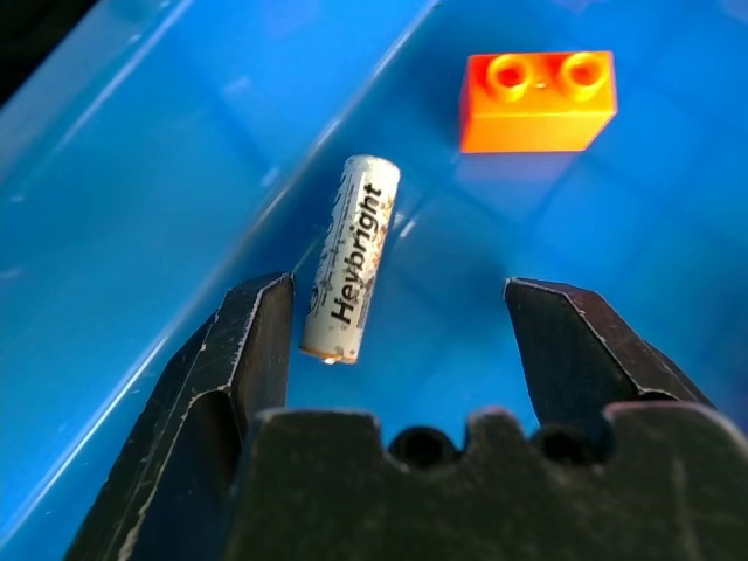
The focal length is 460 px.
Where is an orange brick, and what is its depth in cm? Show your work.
Pixel: (538, 101)
Endpoints: (537, 53), (539, 152)
Size in the image = sqrt((539 - 537)^2 + (152 - 53)^2) = 99 px
Real size ≈ 2.4 cm
Distance = focal length * real size / size in the image = 460 * 2.4 / 99 = 11.2 cm
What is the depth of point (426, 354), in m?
0.114
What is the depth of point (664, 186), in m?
0.118
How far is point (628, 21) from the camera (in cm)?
12.7
